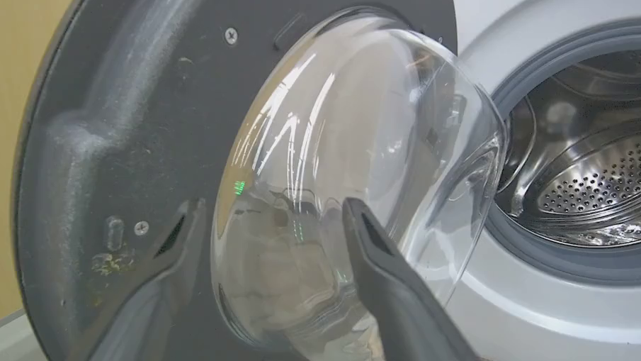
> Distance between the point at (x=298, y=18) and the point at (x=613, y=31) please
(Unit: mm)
419 mm.
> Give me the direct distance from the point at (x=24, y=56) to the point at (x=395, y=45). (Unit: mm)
607 mm.
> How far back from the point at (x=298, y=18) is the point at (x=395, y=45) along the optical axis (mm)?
35 mm.
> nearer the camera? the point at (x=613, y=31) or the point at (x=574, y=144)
The point at (x=613, y=31).
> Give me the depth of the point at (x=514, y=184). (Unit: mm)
866 mm.
